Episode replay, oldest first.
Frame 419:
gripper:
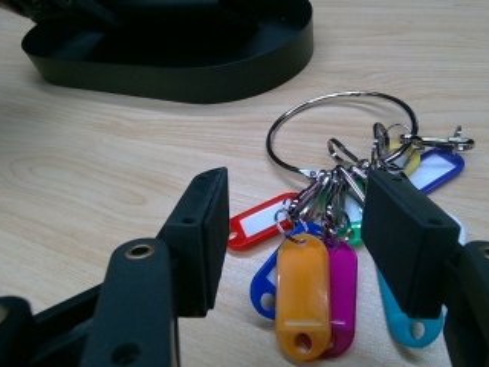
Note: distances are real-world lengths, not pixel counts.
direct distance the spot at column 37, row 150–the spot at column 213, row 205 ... 227 millimeters
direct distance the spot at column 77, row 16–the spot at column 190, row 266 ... 289 millimeters
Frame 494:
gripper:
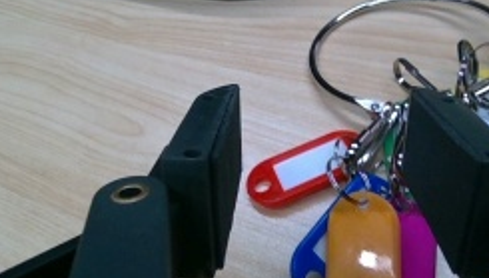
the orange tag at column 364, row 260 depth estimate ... 125 millimeters
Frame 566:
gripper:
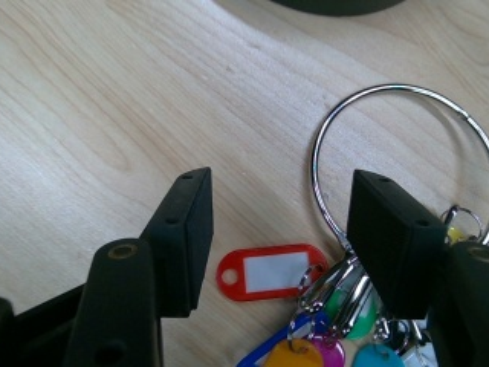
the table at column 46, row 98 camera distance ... 139 millimeters
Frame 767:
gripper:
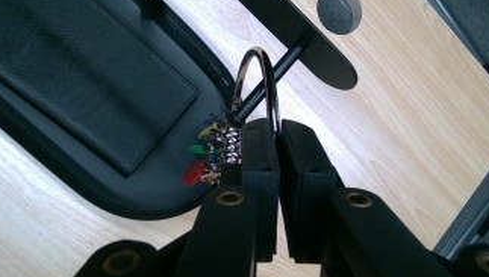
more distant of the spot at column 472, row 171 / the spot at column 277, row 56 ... the spot at column 472, row 171
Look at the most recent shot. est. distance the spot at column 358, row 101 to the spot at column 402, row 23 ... 100 millimeters
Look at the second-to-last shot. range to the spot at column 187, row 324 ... 142 millimeters
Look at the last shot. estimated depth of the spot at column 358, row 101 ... 337 millimeters
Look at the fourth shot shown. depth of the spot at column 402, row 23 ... 349 millimeters
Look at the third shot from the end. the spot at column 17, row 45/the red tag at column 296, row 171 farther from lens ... the spot at column 17, row 45
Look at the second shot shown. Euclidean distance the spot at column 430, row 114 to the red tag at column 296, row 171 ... 77 millimeters
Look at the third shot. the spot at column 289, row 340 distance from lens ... 130 millimeters
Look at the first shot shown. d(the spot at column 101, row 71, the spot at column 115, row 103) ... 27 millimeters
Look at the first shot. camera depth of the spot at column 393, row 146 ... 176 millimeters
